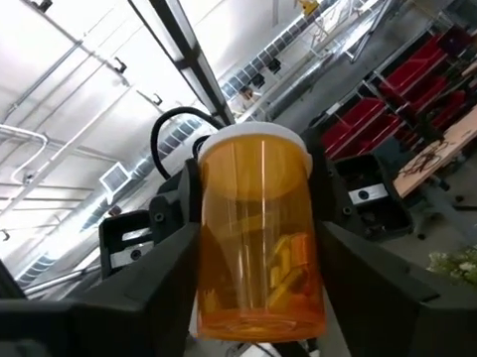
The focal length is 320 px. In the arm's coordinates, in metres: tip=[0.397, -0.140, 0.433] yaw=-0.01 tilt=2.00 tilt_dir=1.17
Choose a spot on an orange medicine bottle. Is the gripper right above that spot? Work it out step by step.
Orange medicine bottle: pixel (257, 243)
Where the gripper would land: (257, 234)
Offset right in the picture ≈ -0.004 m
Offset up in the picture ≈ -0.014 m
Picture right, in the arm's axes = (cos(yaw), sin(yaw)) = (cos(-0.01), sin(-0.01)) = (1.000, -0.010)
Picture up, in the arm's axes = (-sin(yaw), cos(yaw)) = (0.010, 1.000)
Move = offset right · picture right + offset up · picture up = -0.004 · (1.000, -0.010) + (-0.014) · (0.010, 1.000) = (-0.004, -0.014) m
Goal = tip + move = (0.397, -0.140) + (-0.004, -0.014) = (0.393, -0.154) m
Distance to move = √((-0.004)² + (-0.014)²) = 0.015 m
Lined up (within 0.02 m)? 0.015 < 0.02, so yes
